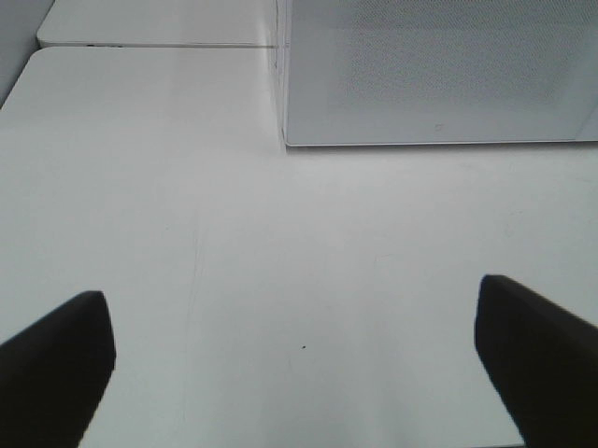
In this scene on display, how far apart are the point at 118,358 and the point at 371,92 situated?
0.343 m

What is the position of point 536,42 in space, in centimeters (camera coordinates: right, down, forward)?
(23.2, -15.6, 45.0)

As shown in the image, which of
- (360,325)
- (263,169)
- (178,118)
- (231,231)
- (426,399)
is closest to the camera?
(426,399)

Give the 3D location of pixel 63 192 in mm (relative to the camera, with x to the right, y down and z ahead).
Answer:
(-248, -12, 493)

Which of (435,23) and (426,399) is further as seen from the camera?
(435,23)

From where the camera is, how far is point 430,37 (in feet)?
1.438

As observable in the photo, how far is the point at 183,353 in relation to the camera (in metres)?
0.377

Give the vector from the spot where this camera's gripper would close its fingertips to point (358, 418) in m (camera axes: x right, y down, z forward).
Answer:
(0.046, 0.129, 0.226)

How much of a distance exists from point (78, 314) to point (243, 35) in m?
0.689

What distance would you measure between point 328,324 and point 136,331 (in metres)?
0.161

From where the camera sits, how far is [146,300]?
1.341ft

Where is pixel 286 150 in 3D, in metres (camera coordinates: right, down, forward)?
(-0.013, -0.063, 0.549)

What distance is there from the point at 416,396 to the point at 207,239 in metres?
0.234

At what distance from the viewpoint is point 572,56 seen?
1.525 ft

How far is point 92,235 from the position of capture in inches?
17.93

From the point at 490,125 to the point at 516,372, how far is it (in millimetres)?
473

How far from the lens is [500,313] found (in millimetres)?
109

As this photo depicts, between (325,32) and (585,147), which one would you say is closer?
(325,32)

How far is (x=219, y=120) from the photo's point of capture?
1.917ft

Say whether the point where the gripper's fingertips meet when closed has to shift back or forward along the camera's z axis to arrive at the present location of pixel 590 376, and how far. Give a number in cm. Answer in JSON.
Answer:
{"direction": "back", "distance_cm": 4.1}

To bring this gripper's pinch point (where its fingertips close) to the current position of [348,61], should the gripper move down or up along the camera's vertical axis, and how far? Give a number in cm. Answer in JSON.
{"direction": "up", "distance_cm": 16.9}

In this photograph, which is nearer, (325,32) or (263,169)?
(325,32)

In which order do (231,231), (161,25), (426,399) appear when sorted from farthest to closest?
1. (161,25)
2. (231,231)
3. (426,399)

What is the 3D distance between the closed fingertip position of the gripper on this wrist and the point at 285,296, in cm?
30.0

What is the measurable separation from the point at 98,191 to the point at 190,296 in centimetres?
17.2

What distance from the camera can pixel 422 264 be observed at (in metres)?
0.443

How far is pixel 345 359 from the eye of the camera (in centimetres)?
37.8
